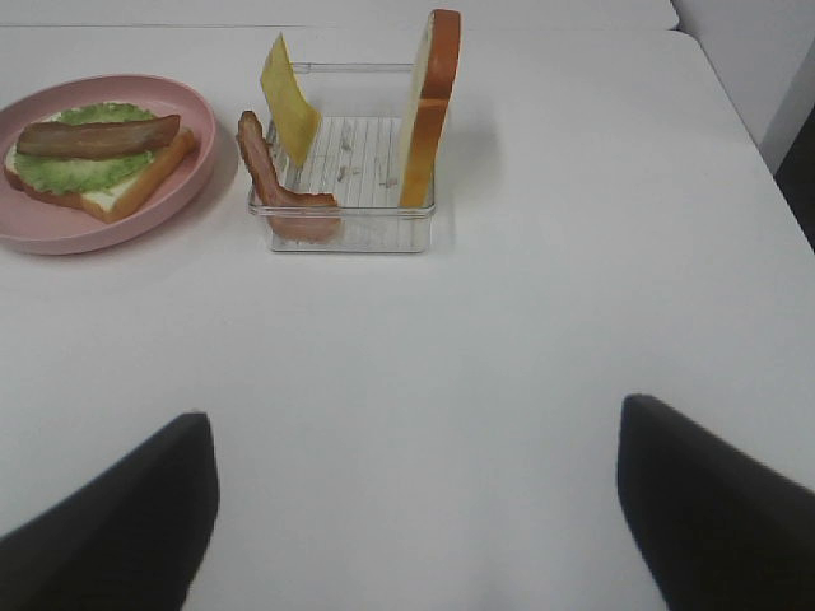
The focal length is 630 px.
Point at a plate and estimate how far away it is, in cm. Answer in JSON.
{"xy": [38, 228], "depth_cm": 49.2}
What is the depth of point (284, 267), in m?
0.47
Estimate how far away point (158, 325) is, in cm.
43.6
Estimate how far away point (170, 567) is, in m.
0.10
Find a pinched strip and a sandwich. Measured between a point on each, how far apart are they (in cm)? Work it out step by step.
Pinched strip: at (52, 139), depth ≈ 51.7 cm
Sandwich: at (97, 159), depth ≈ 50.8 cm
Gap in the image plane ≈ 4.4 cm
Depth gap = 51.7 - 50.8 = 0.9 cm
Straight-line distance = √(gap in the image plane² + depth gap²) = √(4.4² + 0.9²) = 4.5 cm
